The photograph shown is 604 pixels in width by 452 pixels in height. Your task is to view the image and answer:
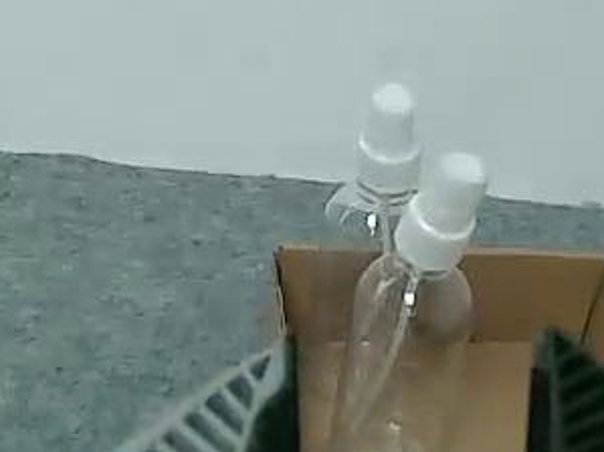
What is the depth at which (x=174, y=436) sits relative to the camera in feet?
0.349

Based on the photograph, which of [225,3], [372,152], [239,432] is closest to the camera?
[239,432]

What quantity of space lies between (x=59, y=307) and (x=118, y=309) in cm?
3.0

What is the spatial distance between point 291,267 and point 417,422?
0.110 m

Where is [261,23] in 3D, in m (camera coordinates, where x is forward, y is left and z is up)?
(0.567, 0.025, 0.125)

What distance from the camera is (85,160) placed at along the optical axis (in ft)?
2.007

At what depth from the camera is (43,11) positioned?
56.9cm

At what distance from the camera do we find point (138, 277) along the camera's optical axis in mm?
528

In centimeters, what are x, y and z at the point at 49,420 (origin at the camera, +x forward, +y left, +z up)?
(44.0, 11.6, -9.0)

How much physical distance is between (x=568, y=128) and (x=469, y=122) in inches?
2.72

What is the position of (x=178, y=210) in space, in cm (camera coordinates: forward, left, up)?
(58.2, 7.7, 0.9)

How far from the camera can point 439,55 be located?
57.9cm

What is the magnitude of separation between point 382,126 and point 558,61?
9.69 inches

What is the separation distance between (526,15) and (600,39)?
5.3 centimetres

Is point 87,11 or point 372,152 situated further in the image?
point 87,11

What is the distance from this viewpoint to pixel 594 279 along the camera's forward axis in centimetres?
48.0

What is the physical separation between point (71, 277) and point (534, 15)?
1.046 feet

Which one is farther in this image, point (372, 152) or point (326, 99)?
point (326, 99)

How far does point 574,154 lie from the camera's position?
2.028 ft

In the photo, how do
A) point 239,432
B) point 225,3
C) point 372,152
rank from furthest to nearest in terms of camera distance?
1. point 225,3
2. point 372,152
3. point 239,432

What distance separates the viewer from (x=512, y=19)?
1.844ft

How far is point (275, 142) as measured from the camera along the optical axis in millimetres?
614
